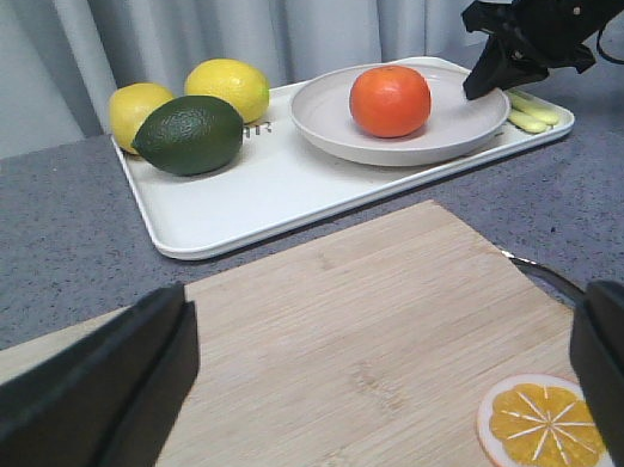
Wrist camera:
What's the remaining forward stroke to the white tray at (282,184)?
approx. 348 millimeters
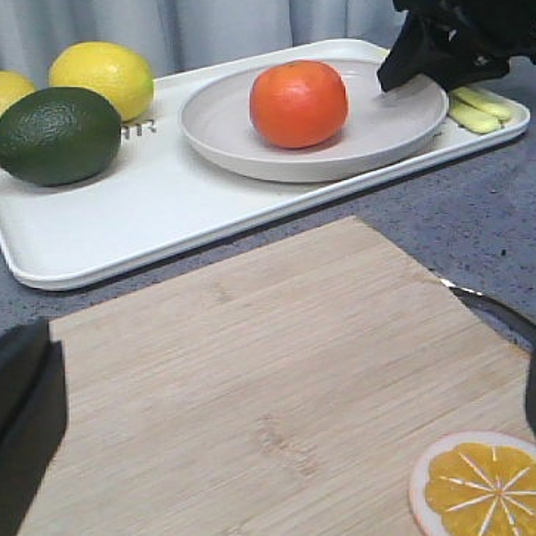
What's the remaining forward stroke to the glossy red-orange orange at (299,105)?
approx. 377 millimeters
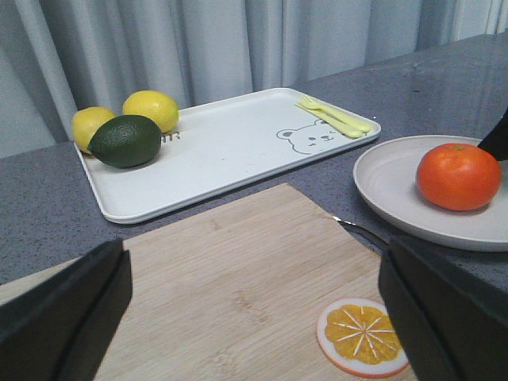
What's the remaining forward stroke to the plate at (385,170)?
approx. 326 millimeters
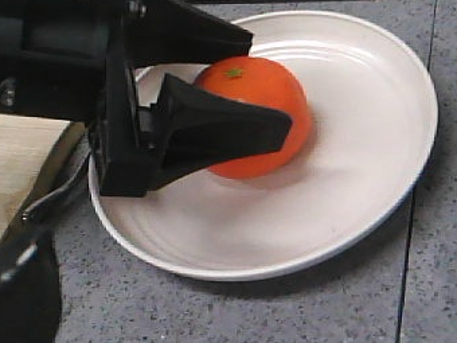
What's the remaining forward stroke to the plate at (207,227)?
approx. 207 millimeters
